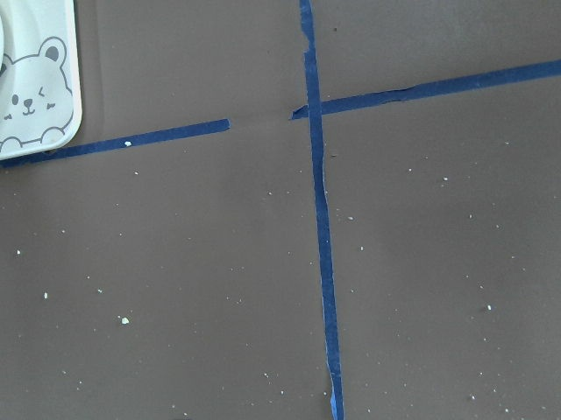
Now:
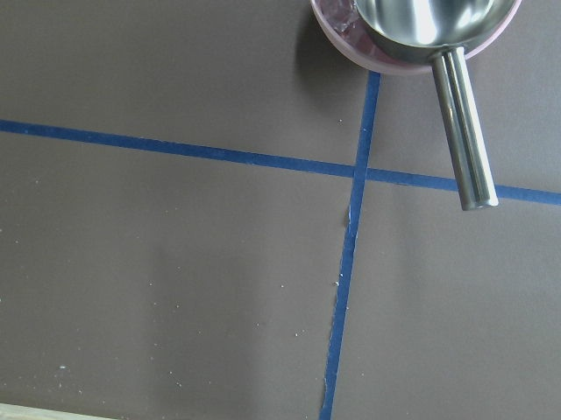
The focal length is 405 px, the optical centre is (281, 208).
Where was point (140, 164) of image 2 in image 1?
out of view
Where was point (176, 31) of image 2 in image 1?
out of view
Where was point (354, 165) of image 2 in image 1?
out of view
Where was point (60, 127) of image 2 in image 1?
[524, 66]
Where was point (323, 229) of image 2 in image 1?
out of view
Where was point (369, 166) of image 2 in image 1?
out of view
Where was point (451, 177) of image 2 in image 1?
out of view
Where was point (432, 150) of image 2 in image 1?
out of view
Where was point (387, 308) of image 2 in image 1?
out of view
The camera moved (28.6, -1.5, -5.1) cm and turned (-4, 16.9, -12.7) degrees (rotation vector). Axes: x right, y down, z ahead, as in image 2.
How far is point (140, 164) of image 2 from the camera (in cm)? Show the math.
In image 1: out of view, so can't triangulate
Depth by eye ≈ 34.6 cm
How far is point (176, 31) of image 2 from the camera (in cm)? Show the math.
In image 1: out of view, so can't triangulate
Depth by eye ≈ 34.3 cm
